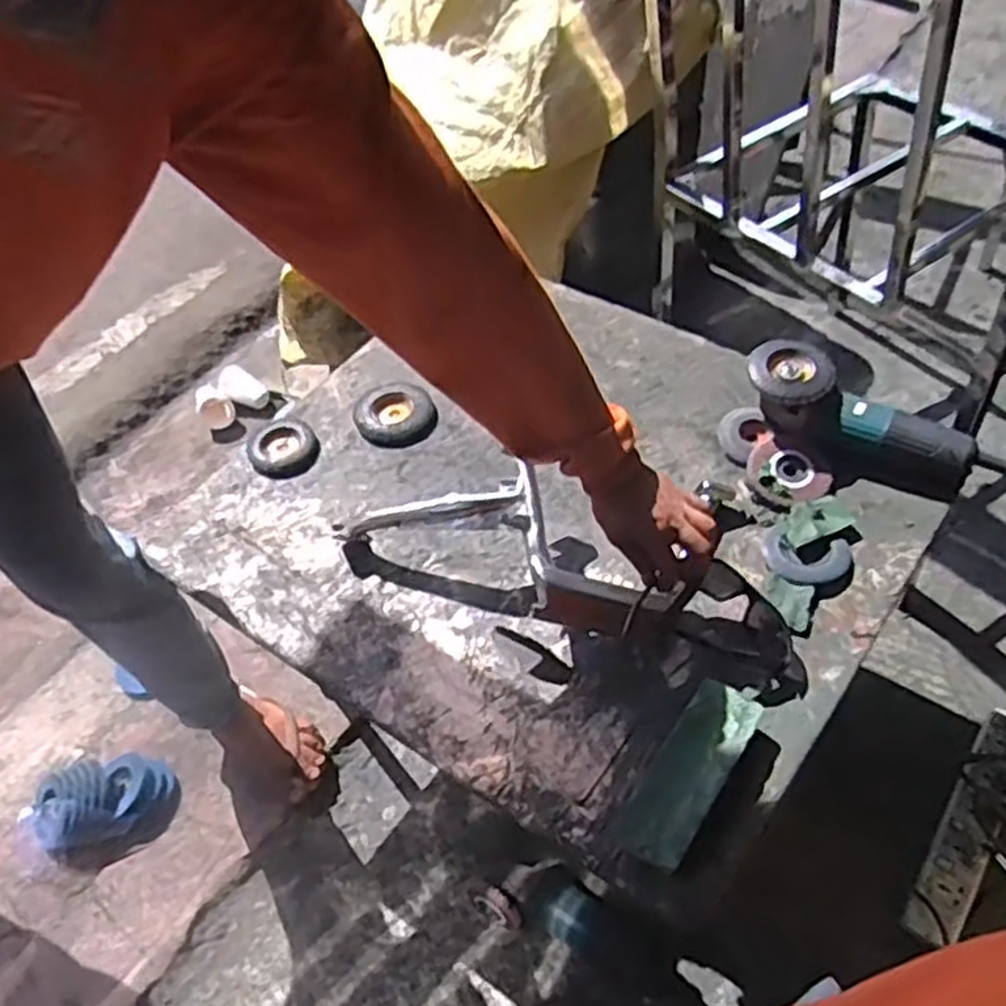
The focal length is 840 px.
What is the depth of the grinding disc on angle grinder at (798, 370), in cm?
96.5
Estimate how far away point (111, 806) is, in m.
1.150
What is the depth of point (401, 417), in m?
1.064
